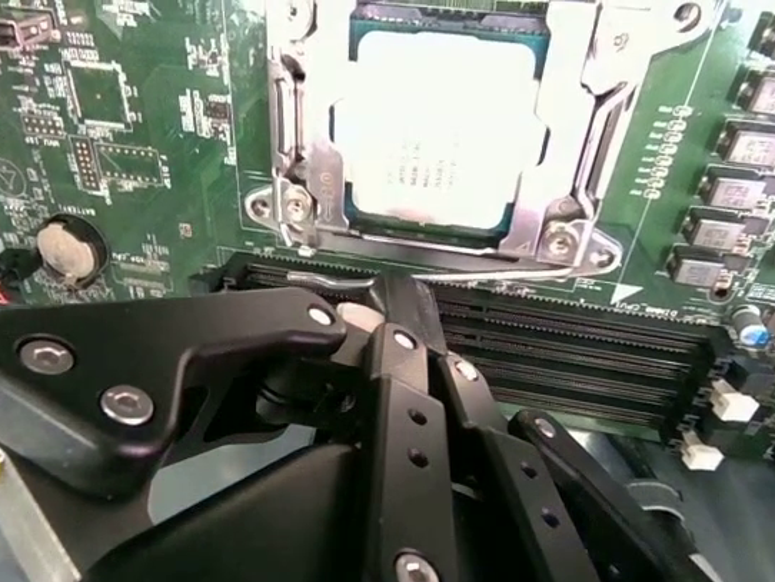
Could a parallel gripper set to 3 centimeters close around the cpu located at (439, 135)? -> no
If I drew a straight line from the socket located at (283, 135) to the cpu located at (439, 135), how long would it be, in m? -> ~0.040 meters
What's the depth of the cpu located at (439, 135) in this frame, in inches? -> About 5.2 inches.
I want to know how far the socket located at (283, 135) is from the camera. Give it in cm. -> Close to 14.3 centimeters.
